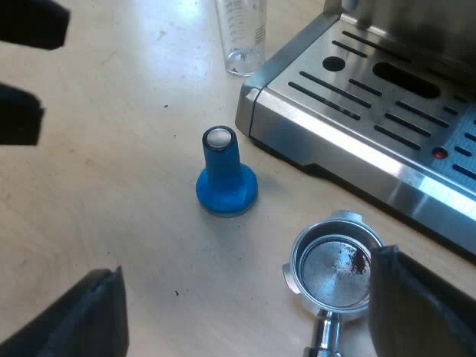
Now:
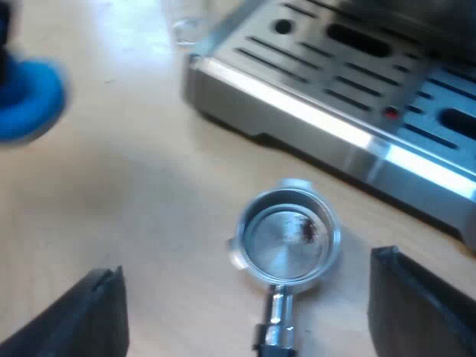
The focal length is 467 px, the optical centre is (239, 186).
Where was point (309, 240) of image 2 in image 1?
[359, 271]
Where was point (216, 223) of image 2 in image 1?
[264, 247]
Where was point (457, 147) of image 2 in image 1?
out of view
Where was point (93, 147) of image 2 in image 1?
[149, 168]
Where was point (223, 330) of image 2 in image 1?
[270, 350]
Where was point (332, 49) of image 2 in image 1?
[382, 88]
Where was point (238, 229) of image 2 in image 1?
[292, 255]
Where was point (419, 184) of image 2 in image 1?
[465, 223]
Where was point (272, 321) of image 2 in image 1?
[323, 345]
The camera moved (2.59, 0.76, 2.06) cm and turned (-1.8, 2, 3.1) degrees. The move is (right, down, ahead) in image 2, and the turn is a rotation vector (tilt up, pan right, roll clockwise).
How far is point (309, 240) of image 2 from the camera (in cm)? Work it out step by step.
Same point in image 1: (359, 271)
Lens distortion: small
With the camera's turn undone = (359, 271) rotated by (1.8, -2, -3.1) degrees = (345, 249)
Shift in x = 345 - 309 = 36 px
Pixels from centre = 345 - 239 = 106 px
Depth = (focal length × move right - pixels from centre × move ahead) / shift = (467 × 2.59 - 106 × 2.06) / 36 = (1209.53 - 218.36) / 36 = 991.17 / 36 = 27.5 cm
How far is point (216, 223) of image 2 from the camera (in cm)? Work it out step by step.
Same point in image 1: (264, 247)
Lens distortion: small
With the camera's turn undone = (264, 247) rotated by (1.8, -2, -3.1) degrees = (250, 231)
Shift in x = 250 - 216 = 34 px
Pixels from centre = 250 - 239 = 11 px
Depth = (focal length × move right - pixels from centre × move ahead) / shift = (467 × 2.59 - 11 × 2.06) / 34 = (1209.53 - 22.66) / 34 = 1186.87 / 34 = 34.9 cm
